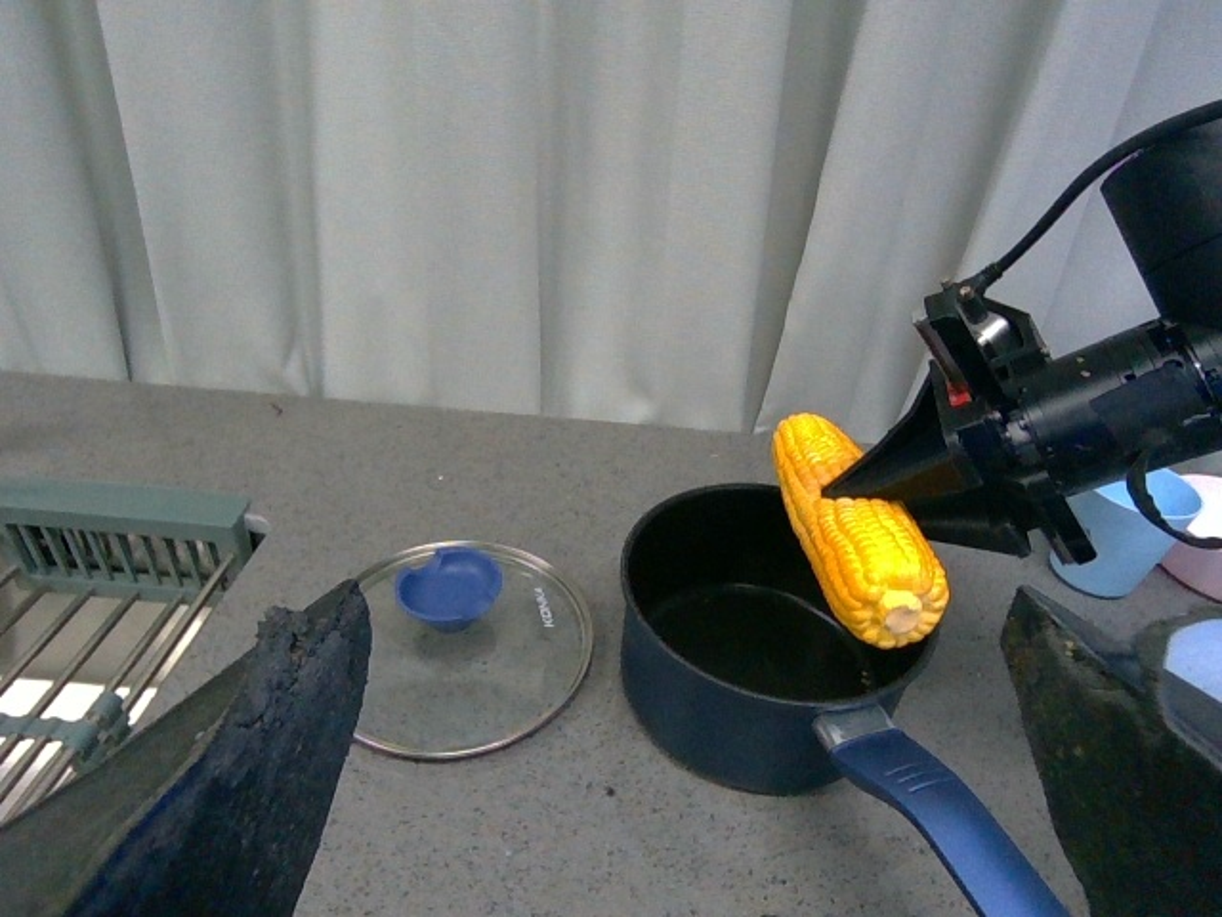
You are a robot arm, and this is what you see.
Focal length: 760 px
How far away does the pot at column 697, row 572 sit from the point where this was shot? Approximately 0.508m.
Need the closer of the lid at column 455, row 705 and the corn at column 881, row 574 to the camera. I'd say the corn.
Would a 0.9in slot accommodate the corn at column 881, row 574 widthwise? no
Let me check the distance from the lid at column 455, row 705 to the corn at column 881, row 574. roughly 0.253m
